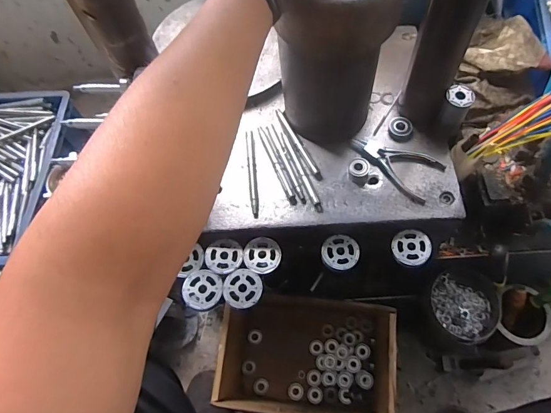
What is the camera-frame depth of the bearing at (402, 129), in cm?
58.7
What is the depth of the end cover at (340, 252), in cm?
54.1
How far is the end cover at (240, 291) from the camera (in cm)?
51.8
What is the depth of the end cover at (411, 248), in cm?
53.5
